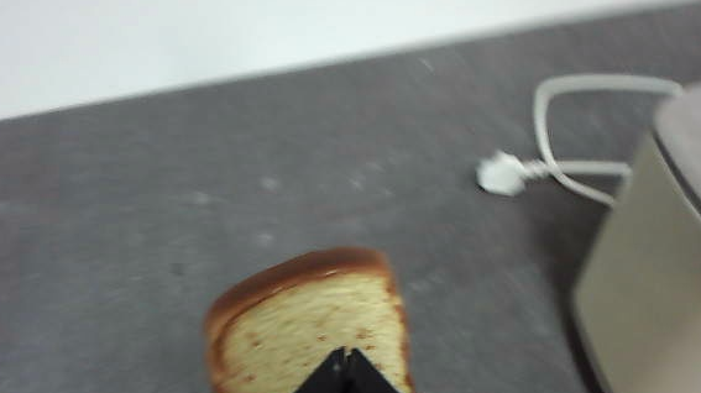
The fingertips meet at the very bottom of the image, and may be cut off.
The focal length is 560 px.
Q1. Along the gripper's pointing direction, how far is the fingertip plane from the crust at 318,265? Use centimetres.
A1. 15.1 centimetres more.

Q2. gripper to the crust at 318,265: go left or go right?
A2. From what I can see, left.

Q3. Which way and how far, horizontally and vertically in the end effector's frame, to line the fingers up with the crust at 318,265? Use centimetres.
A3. The gripper should go 1.4 centimetres to the left and 3.0 centimetres down.

